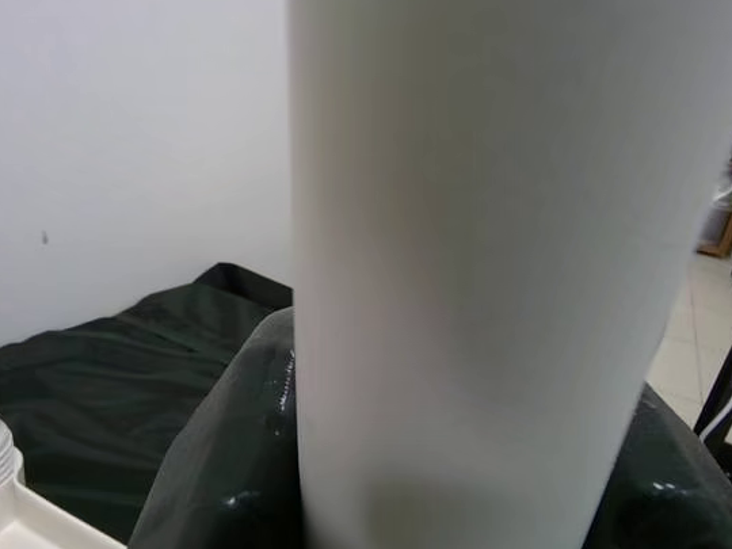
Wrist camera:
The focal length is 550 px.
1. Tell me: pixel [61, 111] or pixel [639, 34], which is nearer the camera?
Pixel [639, 34]
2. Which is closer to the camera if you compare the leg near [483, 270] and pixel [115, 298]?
The leg near [483, 270]
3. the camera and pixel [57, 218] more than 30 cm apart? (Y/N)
Y
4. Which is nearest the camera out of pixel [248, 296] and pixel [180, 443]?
Pixel [180, 443]
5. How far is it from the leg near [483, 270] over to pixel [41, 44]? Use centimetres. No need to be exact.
~57 cm
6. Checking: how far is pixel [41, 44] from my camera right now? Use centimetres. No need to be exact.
~49 cm
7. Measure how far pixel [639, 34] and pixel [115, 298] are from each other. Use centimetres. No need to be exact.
~64 cm
